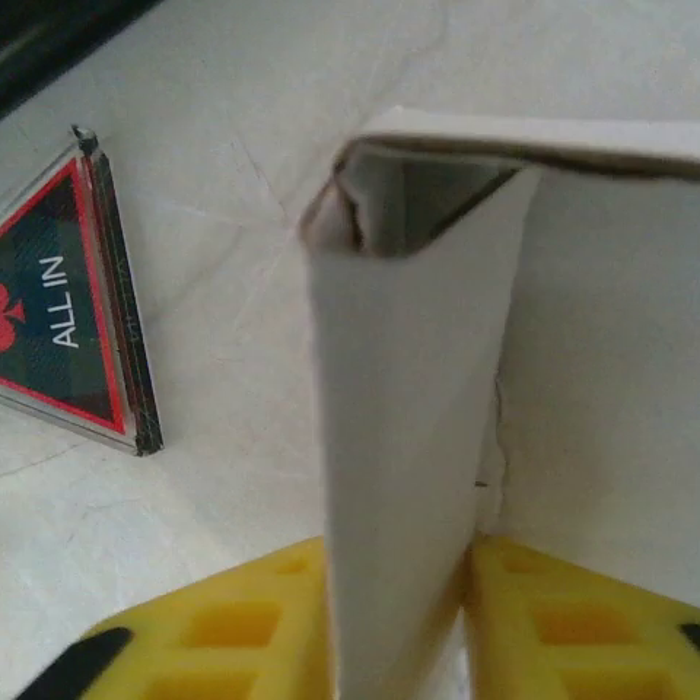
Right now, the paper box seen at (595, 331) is 6.0 centimeters from the gripper tips.
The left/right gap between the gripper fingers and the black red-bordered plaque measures 7.7 centimeters left.
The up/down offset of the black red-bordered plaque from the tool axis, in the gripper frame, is 2.9 centimeters up.
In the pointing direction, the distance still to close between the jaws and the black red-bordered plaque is 4.5 centimeters.
